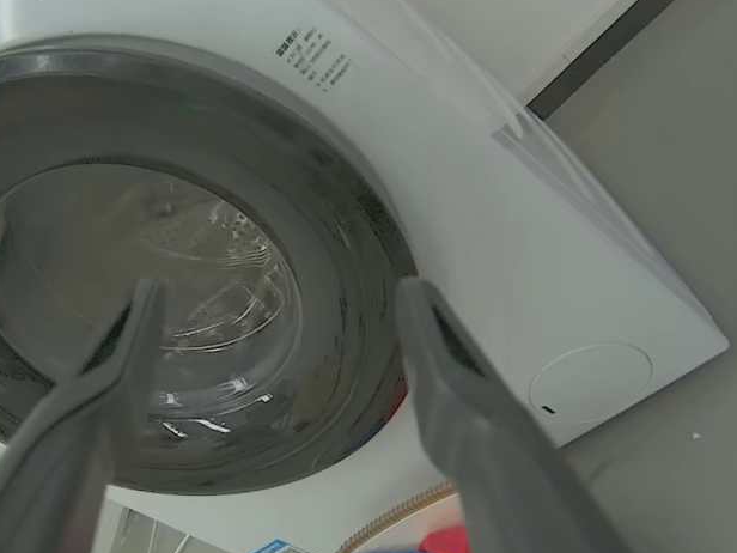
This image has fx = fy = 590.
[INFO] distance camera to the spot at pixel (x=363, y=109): 0.425m
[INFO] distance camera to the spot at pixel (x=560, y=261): 0.522m
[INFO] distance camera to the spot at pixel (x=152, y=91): 0.353m
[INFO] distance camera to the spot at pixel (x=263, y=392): 0.579m
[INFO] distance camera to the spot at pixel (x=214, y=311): 0.582m
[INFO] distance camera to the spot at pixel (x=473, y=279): 0.525m
